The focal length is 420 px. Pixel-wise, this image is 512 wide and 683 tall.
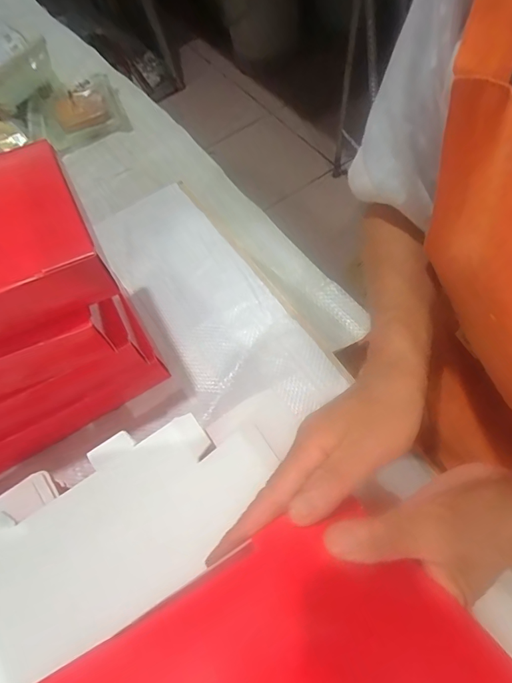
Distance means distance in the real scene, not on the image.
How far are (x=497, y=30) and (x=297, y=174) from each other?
56.32 inches

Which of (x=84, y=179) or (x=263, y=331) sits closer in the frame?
(x=263, y=331)

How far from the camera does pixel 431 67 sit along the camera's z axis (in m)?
0.23

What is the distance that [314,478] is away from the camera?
0.20m

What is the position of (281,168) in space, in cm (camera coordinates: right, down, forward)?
(10.7, -60.1, 154.7)

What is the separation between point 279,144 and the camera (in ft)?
5.44

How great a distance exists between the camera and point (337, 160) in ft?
4.87

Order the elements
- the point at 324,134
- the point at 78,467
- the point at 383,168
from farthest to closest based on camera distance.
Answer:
1. the point at 324,134
2. the point at 78,467
3. the point at 383,168

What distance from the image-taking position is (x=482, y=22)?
0.17 meters

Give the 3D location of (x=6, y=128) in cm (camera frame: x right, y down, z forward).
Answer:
(-29.8, -25.7, 58.8)

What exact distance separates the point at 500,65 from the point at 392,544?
8.30 inches

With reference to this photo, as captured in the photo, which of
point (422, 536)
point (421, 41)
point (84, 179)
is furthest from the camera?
point (84, 179)

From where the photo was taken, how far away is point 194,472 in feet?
1.05

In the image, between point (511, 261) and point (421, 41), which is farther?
point (421, 41)

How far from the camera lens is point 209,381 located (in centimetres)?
40.3

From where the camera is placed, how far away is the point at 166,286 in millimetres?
462

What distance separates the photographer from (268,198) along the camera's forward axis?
4.794 ft

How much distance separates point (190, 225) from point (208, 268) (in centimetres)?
6.7

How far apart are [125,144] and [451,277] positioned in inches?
19.43

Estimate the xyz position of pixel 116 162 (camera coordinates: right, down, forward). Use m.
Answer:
(-0.170, -0.224, 0.588)

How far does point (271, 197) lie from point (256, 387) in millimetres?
1193

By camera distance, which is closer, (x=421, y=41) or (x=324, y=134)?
(x=421, y=41)

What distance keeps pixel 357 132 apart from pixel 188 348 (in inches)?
45.18
